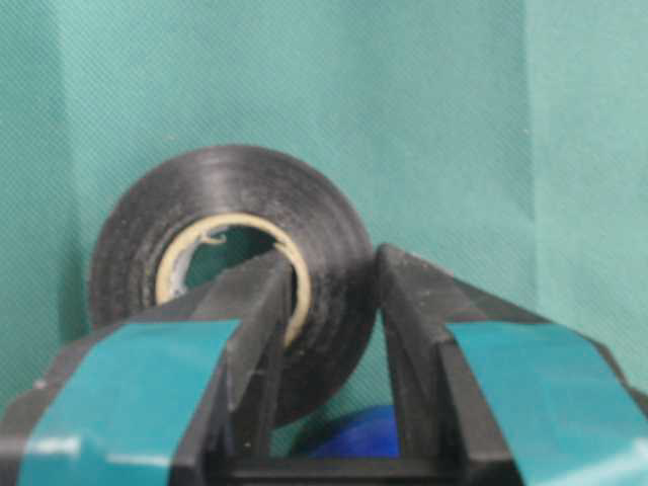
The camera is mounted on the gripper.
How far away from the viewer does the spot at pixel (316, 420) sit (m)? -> 0.174
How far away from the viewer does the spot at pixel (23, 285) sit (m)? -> 0.174
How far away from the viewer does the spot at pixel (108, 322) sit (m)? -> 0.145
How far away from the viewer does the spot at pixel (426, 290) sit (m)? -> 0.123
